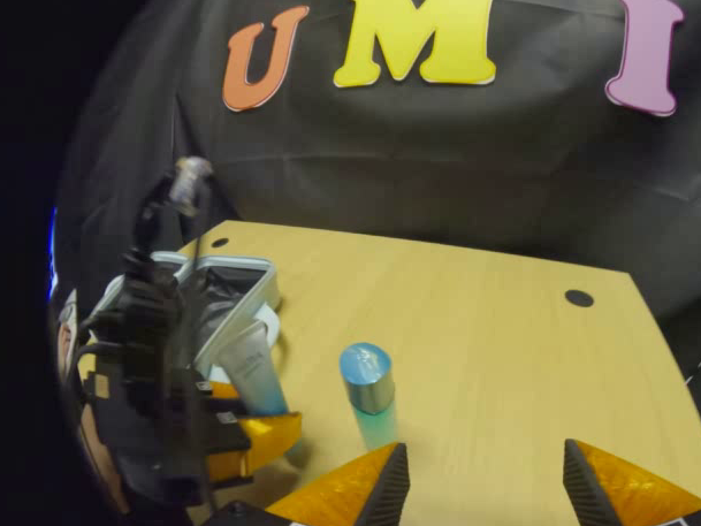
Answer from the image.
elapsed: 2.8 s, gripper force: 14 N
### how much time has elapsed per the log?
2.8 s

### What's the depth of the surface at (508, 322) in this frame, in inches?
19.3in

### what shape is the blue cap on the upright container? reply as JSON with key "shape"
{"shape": "cylinder"}

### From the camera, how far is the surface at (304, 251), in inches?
30.6in

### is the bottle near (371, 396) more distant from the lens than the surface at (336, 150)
No

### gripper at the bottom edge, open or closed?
open

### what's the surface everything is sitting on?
It's a light wood-coloured tabletop.

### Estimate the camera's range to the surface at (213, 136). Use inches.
39.0in

